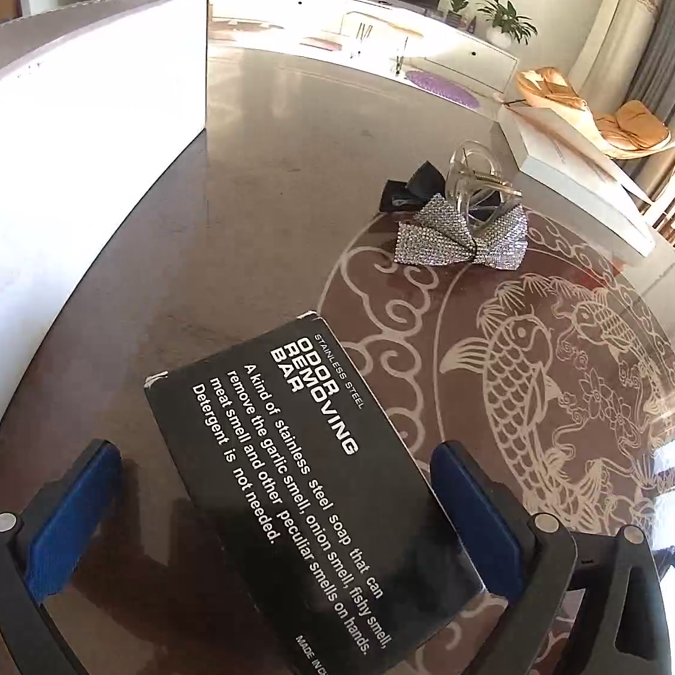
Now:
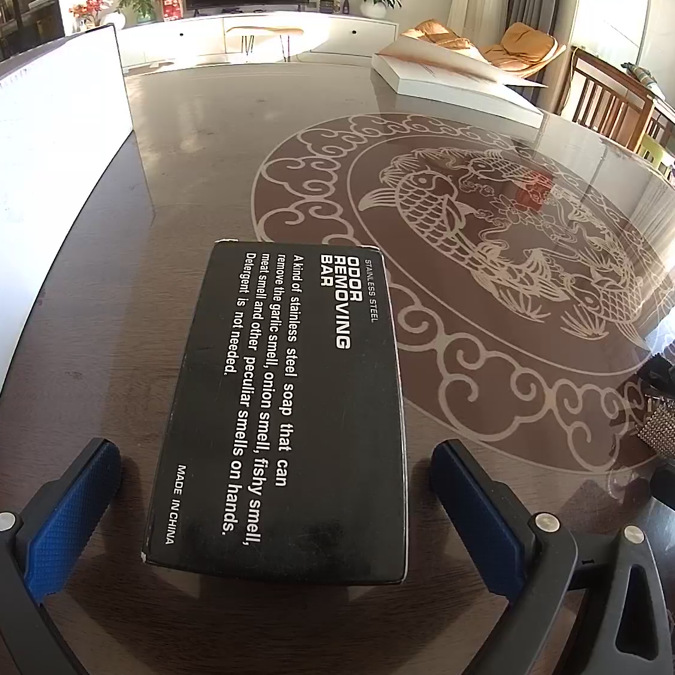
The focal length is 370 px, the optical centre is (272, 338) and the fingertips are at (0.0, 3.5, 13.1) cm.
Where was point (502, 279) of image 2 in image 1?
[550, 505]
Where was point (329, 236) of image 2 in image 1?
[391, 410]
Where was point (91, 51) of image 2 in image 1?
[176, 20]
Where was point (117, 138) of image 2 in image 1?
[186, 137]
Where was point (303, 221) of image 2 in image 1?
[370, 373]
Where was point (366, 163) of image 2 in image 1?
[468, 287]
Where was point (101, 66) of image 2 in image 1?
[184, 41]
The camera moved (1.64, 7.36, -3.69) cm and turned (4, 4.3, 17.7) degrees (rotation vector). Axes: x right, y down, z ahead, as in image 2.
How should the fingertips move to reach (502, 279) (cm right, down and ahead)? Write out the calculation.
In image 1: (550, 505)
Lens distortion: too large to triangulate
Estimated depth ≈ 16.2 cm
Right of the camera ≈ 11.8 cm
Down from the camera ≈ -3.0 cm
From the fingertips = (right, down, depth) − fingertips = (11.8, -3.0, 16.2) − (0.0, 3.5, 13.1) = (11.8, -6.5, 3.1) cm
Between the fingers? no
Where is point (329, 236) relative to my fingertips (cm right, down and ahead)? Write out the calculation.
In image 1: (391, 410)
Lens distortion: small
With the camera's turn undone = (391, 410) rotated by (-4, -4.3, -17.7) degrees = (383, 400)
Parallax in y = 400 − 236 = 164 px
Pixels from centre = 400 − 338 = 62 px
Depth = (focal length × move down − pixels from centre × move ahead) ÷ parallax = (370 × 7.36 − 62 × (-3.69)) ÷ 164 = (2723.2 − (-228.78)) ÷ 164 = 2951.98 ÷ 164 = 18.0 cm
Right of the camera = (x − centre x) × depth ÷ focal length = (329 − 272) × 18.0 ÷ 370 = 2.8 cm
Down from the camera = (y − centre y) × depth ÷ focal length = (236 − 338) × 18.0 ÷ 370 = -5.0 cm
From the fingertips = (right, down, depth) − fingertips = (2.8, -5.0, 18.0) − (0.0, 3.5, 13.1) = (2.8, -8.5, 4.9) cm
Between the fingers? no
